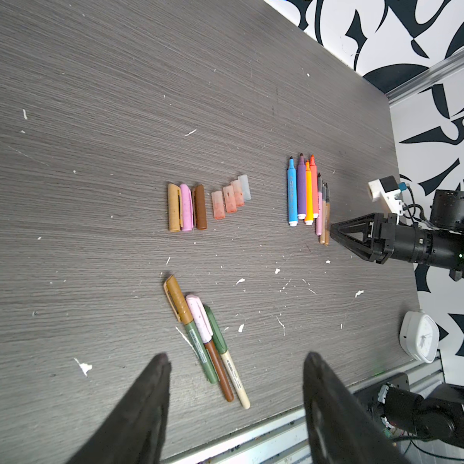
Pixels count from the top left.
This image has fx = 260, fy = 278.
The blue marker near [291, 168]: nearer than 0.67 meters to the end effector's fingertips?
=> Yes.
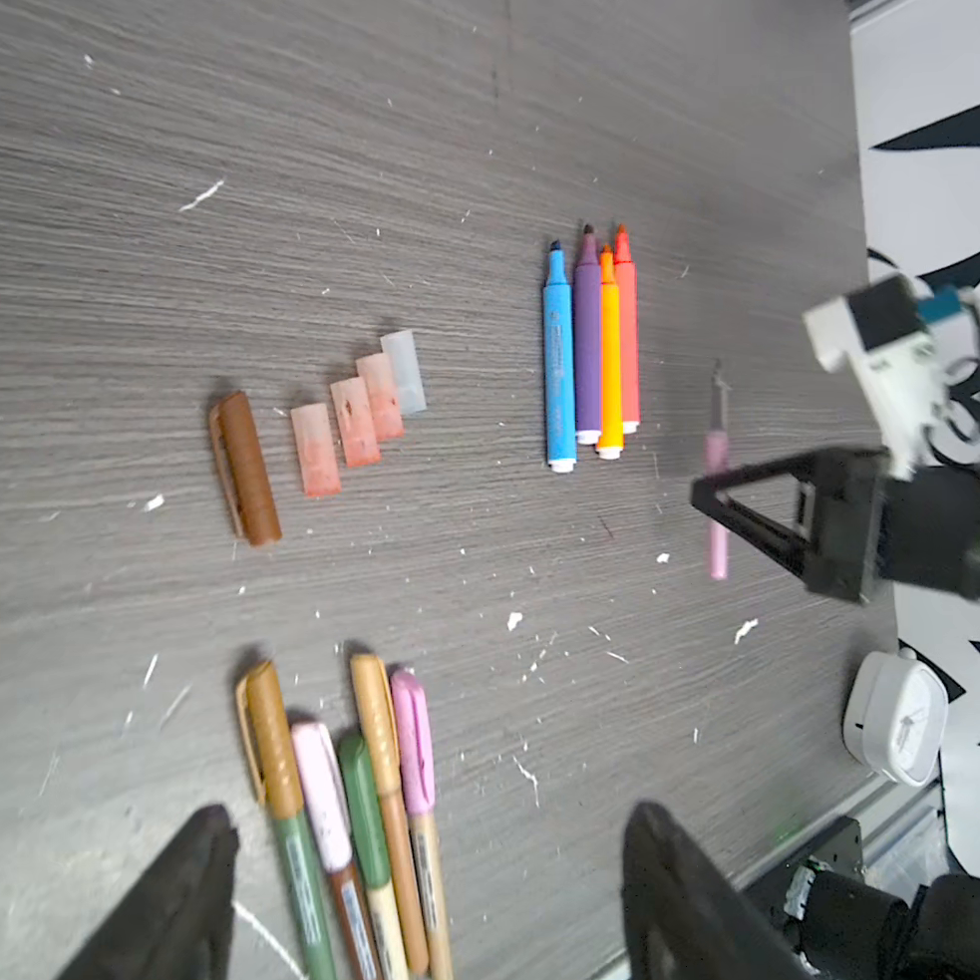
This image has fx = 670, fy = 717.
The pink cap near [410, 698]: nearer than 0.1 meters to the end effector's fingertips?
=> No.
